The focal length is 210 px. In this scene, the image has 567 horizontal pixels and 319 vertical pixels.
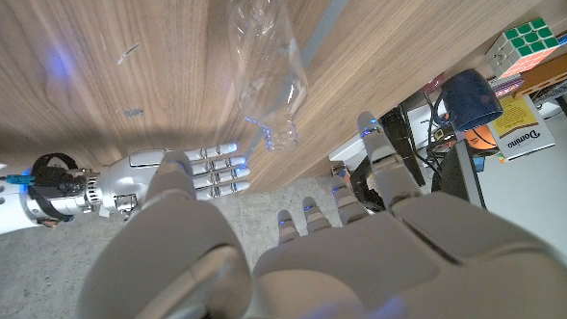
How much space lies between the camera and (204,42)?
232mm

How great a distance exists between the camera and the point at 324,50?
0.278 metres

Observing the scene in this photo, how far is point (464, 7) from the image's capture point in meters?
0.266

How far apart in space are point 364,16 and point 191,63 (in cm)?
20.0

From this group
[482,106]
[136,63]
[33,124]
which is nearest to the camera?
[136,63]

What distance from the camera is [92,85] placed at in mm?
247

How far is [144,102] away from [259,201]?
64.8 cm

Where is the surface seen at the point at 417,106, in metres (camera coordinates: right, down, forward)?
(0.307, -0.110, 0.510)

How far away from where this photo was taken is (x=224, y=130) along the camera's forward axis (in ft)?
1.296

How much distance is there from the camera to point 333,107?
403 mm

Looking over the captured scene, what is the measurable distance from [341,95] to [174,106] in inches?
10.44

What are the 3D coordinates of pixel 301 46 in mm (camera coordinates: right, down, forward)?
(21, -122, 264)

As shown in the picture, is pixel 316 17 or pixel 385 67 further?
pixel 385 67

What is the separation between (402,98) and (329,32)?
0.813 ft

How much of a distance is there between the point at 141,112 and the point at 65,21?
130 mm

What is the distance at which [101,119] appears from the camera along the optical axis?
0.980ft

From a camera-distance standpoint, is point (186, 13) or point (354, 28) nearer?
point (186, 13)

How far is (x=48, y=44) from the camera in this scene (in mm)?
198

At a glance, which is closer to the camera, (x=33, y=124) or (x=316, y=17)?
(x=316, y=17)

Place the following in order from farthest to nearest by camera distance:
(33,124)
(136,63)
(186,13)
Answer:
(33,124) → (136,63) → (186,13)

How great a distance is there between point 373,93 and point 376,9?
16.4cm

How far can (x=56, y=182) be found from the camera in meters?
0.263

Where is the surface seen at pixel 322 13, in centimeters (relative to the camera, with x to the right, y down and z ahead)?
(3.9, -13.9, 23.3)
